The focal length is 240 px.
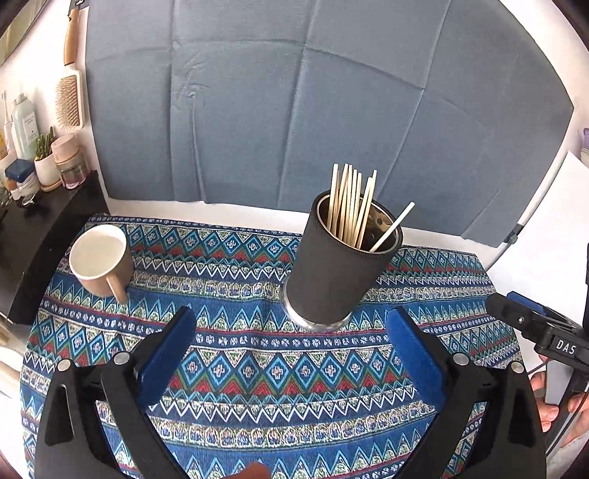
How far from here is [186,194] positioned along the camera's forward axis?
430 millimetres

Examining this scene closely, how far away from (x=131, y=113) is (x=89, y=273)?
0.270m

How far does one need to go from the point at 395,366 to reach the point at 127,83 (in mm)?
618

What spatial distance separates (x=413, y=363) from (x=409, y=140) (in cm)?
39.9

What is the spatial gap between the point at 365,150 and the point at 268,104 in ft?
0.597

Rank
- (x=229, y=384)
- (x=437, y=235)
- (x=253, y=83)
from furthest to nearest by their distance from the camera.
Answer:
(x=437, y=235)
(x=253, y=83)
(x=229, y=384)

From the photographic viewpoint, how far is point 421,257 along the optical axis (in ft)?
1.570

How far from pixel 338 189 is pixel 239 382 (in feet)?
0.854

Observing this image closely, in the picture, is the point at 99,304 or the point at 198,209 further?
the point at 198,209

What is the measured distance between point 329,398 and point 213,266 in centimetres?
25.5

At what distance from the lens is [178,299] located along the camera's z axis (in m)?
0.301

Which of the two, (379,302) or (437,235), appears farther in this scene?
(437,235)

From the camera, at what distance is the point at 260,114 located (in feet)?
1.081

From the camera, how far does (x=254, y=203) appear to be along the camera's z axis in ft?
1.510

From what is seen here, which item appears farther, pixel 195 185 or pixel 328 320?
pixel 195 185

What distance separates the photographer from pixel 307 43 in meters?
0.250

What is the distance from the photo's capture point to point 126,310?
260mm

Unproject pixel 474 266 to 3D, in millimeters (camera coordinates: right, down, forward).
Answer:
(503, 72, 520)

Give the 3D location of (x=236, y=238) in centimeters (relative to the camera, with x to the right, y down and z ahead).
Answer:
(-9.9, -0.1, 40.1)

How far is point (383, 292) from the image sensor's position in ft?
1.298

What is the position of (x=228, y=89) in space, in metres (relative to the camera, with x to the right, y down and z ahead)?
(-0.097, -0.224, 0.294)

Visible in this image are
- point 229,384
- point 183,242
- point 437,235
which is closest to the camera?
point 229,384

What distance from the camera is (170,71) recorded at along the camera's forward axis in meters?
0.256
